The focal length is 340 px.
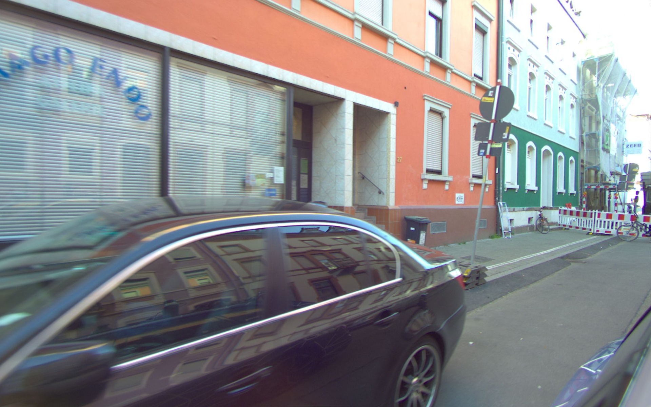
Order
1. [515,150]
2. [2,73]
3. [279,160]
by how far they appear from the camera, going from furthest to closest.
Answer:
[515,150] → [279,160] → [2,73]

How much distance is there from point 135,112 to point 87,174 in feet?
3.32

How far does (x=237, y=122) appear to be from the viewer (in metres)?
5.82

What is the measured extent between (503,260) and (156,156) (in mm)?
7519

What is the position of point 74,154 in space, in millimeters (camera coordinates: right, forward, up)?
(-3159, 4308, 555)

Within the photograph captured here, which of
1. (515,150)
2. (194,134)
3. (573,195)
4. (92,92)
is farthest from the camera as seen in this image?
(573,195)

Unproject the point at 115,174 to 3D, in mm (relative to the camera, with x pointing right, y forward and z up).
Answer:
(-2774, 4535, 330)

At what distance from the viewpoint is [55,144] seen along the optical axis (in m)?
4.14

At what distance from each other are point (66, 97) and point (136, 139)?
2.93ft

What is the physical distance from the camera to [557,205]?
17.2m

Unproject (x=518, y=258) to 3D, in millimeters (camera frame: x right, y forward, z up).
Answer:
(4822, 8240, -1394)

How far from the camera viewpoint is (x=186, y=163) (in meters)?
5.23

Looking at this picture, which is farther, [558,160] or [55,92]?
[558,160]

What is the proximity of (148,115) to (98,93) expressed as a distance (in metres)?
0.62

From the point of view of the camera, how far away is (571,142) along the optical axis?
19.1 m

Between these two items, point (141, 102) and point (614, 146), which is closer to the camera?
point (141, 102)

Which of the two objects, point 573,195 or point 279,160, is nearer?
point 279,160

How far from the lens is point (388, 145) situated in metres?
8.35

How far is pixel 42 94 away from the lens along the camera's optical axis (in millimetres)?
4026

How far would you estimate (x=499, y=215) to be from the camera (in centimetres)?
1238

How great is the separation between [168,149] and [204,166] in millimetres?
655

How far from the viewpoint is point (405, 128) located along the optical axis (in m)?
8.70

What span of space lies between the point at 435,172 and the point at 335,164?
12.7 feet
